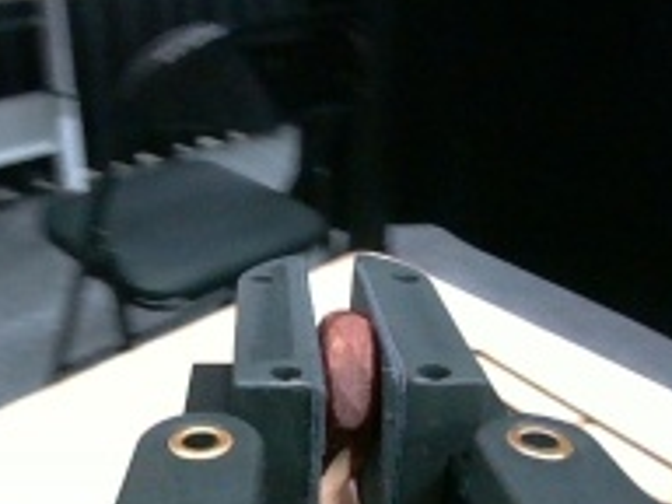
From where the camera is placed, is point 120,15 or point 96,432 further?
point 120,15

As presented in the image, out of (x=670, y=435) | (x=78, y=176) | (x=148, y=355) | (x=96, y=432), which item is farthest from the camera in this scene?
(x=78, y=176)

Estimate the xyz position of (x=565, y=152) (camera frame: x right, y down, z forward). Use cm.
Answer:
(44.7, -19.4, 157.3)

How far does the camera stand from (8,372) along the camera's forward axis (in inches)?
58.90

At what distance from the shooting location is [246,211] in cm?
121.8

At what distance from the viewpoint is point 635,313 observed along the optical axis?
5.190 ft

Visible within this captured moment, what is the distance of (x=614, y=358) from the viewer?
1536 millimetres

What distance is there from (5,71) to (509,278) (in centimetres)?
139.1

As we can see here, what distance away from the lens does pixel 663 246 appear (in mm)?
1495

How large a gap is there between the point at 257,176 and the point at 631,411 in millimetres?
1901

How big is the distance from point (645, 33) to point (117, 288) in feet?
3.29

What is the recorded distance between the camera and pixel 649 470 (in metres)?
0.51

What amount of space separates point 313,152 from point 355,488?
4.027ft

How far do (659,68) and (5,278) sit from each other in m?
1.49

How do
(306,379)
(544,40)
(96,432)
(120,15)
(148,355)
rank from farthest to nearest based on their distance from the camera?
(120,15), (544,40), (148,355), (96,432), (306,379)

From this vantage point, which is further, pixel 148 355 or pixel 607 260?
pixel 607 260

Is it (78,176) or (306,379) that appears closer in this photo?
(306,379)

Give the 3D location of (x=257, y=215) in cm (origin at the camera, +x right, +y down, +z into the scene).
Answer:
(-12.9, -5.7, 121.2)

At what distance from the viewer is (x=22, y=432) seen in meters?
0.50

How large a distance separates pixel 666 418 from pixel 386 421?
0.54 metres

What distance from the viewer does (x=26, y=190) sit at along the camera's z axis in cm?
224.0

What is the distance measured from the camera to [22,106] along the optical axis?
1.82 meters

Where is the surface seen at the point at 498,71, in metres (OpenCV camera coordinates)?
(0.326, -0.366, 1.623)
